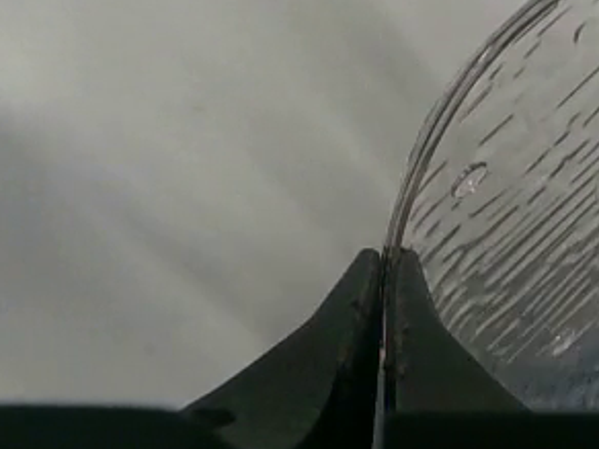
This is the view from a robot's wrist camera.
Prompt: Depth reading at the spot at pixel (277, 23) in centimeters? Return JSON.
Response: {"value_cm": 37.4}

Prompt: Depth reading at the spot at pixel (216, 277) in centimeters? Return JSON.
Response: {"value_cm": 37.9}

Prompt: Depth reading at the spot at pixel (517, 345) in centimeters? Return JSON.
Response: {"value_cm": 17.6}

Prompt: Depth reading at the spot at pixel (5, 169) in centimeters? Return JSON.
Response: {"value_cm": 33.4}

Prompt: Depth reading at the spot at pixel (384, 19) in centimeters? Return JSON.
Response: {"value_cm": 39.8}

Prompt: Depth reading at the spot at pixel (308, 355) in centimeters? Return JSON.
Response: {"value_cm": 9.6}

